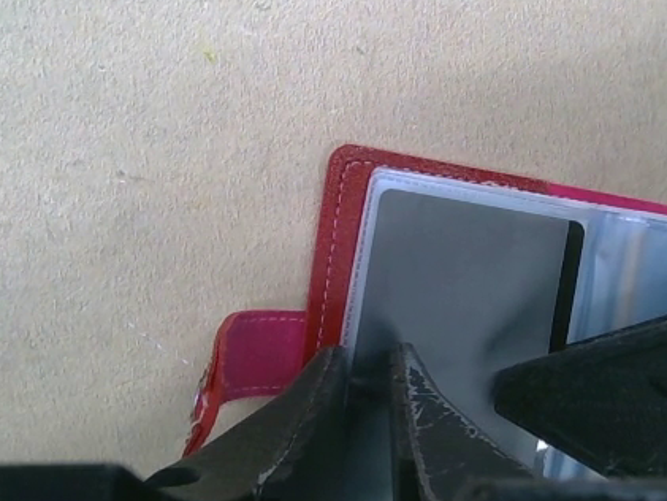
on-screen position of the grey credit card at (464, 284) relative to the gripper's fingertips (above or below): Above.
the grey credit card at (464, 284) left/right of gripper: Right.
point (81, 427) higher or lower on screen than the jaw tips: Lower.
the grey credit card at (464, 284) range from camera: 15.7 cm.
